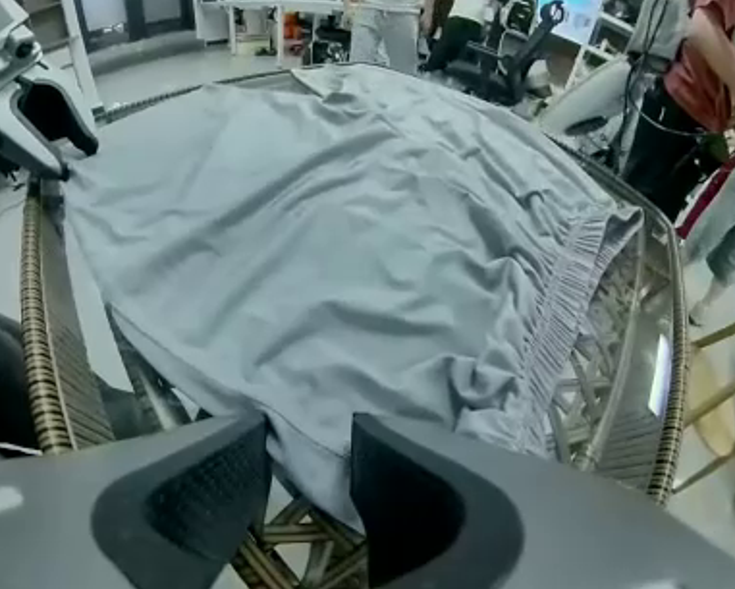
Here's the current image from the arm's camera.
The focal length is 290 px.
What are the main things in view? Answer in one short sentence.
A grey garment on a woven-edged table, robot grippers, and people standing in the background.
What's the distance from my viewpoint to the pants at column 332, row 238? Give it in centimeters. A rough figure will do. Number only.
19
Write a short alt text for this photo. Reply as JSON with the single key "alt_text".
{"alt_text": "A robot gripper's view of a wrinkled light grey garment with an elastic waistband, spread on a glass-topped table with a woven rim"}
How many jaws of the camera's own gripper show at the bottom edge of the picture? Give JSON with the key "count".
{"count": 2}
